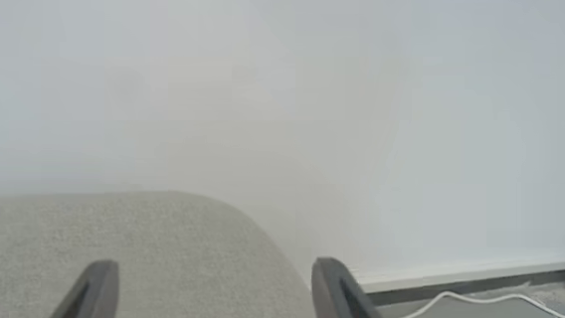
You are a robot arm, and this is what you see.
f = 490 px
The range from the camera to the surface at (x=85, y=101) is 17.4 in.
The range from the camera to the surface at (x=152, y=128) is 19.1 in.
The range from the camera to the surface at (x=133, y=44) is 16.9 in.
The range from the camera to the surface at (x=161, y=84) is 18.2 in.
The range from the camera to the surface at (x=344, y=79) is 21.0 in.
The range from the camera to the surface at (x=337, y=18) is 19.1 in.
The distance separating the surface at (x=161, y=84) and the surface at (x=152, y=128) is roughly 1.9 in.
